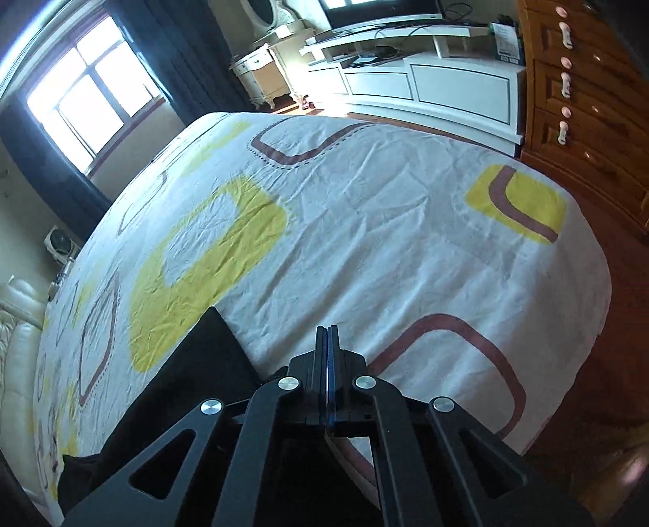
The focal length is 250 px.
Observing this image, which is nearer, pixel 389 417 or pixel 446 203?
pixel 389 417

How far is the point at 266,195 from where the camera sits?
0.285 metres

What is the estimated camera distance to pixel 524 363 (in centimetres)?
10.5

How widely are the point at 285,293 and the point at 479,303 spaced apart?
0.141 metres

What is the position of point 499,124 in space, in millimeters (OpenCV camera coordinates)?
(704, -609, 705)

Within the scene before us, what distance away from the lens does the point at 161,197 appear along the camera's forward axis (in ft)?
1.628

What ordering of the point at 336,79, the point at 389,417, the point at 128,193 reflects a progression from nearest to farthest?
the point at 389,417 < the point at 128,193 < the point at 336,79

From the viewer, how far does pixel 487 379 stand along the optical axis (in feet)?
0.365

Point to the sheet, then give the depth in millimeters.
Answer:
[405,243], 178 millimeters

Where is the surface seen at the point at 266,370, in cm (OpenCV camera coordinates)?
(-4.3, 6.8, 16.2)

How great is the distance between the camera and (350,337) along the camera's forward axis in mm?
156

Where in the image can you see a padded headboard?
[16, 365]

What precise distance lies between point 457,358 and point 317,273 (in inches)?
4.64

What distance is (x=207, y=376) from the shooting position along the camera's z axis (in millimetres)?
169

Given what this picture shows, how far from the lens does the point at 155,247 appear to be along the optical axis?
13.53 inches

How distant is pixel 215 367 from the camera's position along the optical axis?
0.563ft

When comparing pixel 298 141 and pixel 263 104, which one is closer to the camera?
pixel 298 141

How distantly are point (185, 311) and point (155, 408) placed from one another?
0.106m

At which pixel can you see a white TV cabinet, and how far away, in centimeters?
(426,84), 85.1 centimeters

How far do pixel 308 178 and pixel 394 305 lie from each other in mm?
186

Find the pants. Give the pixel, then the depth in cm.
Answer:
(194, 384), 16.8 cm
